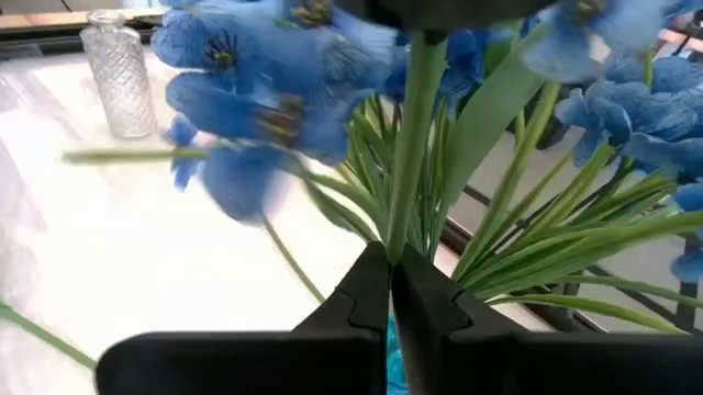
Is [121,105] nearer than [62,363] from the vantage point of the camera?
No

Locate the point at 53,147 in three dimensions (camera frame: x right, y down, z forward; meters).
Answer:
(-0.349, -0.060, 0.404)

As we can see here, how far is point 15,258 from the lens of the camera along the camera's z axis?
11.81 inches

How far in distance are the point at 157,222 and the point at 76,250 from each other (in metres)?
0.07

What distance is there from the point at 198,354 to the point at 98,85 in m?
0.48

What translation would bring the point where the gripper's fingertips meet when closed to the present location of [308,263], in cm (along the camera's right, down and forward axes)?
(-5.8, 4.5, 24.3)

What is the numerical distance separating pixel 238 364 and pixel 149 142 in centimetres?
48.4

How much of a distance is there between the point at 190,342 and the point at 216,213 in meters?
0.37

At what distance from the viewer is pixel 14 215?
331mm

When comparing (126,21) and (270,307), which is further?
(126,21)

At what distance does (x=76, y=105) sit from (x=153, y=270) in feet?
1.01

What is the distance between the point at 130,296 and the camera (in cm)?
29.4

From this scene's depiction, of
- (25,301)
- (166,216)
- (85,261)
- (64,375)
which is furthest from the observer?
(166,216)

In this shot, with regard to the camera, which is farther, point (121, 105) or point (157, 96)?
point (157, 96)

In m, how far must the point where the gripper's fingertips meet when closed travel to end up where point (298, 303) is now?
0.23

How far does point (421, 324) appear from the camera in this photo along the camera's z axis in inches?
2.75

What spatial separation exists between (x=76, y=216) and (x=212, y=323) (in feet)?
0.60

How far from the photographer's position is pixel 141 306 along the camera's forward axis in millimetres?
290

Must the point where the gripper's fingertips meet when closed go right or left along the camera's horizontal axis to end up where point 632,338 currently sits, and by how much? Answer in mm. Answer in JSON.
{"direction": "right", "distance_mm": 17}

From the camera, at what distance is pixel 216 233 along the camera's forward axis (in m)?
0.36

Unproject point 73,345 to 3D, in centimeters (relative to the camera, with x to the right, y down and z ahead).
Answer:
(-20.9, 10.8, 26.0)

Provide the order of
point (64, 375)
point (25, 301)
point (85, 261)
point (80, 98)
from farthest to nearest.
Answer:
point (80, 98), point (85, 261), point (25, 301), point (64, 375)

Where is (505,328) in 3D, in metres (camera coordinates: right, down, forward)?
(0.026, 0.022, 0.061)

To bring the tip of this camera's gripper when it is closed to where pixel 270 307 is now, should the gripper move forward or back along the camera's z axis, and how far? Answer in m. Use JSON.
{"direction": "forward", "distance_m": 0.202}

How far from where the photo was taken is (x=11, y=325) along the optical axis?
26.2 centimetres

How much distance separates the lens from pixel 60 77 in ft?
1.67

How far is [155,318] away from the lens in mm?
285
